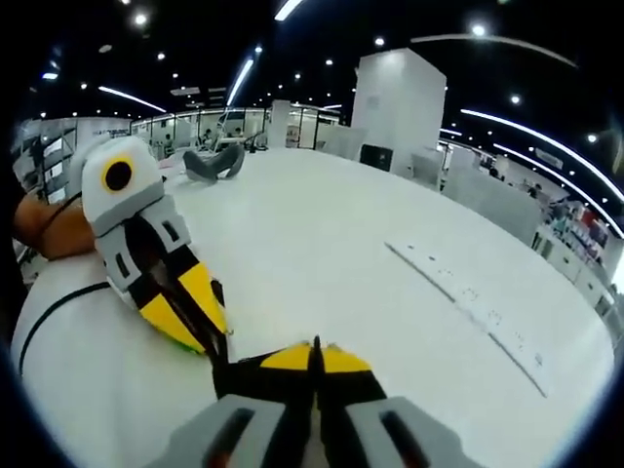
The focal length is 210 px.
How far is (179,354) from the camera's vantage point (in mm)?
105

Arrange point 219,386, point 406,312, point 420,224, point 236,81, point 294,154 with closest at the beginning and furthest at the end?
point 219,386 → point 406,312 → point 420,224 → point 294,154 → point 236,81

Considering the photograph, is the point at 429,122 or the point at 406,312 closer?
the point at 406,312

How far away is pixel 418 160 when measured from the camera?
6.732ft

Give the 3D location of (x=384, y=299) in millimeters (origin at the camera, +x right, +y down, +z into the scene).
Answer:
(66, 49, 180)

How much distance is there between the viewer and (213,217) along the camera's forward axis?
28.9cm

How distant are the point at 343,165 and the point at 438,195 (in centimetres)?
47.0

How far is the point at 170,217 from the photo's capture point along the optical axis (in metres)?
0.135

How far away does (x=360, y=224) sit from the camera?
326 mm

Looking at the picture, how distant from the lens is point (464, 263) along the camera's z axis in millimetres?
255

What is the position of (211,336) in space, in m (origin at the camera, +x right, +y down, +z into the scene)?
(-0.071, 0.062, 0.119)

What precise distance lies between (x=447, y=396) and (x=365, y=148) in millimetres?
2685

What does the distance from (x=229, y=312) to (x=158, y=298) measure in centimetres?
6.0

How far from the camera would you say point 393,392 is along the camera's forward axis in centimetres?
10.2

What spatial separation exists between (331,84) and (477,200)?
17.210 ft

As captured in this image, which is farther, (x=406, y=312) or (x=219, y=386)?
(x=406, y=312)

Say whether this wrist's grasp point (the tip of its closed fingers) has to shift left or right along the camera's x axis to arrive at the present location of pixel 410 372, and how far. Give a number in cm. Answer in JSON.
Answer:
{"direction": "right", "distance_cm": 5.7}

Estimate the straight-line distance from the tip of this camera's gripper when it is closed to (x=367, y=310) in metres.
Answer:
0.052

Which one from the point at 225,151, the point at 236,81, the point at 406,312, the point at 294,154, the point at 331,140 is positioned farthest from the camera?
the point at 236,81

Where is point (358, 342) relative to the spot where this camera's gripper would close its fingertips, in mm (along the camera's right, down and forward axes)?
(21, 15, 10)

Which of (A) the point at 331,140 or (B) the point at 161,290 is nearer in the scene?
(B) the point at 161,290

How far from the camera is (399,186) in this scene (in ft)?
2.256

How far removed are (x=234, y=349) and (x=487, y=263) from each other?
15.42 inches

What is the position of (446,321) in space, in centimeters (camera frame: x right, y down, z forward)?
(12.6, 7.1, 15.8)

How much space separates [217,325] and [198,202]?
1.010 feet

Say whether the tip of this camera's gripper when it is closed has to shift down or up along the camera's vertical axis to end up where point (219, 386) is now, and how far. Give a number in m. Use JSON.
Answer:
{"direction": "down", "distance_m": 0.028}

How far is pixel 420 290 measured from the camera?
0.648ft
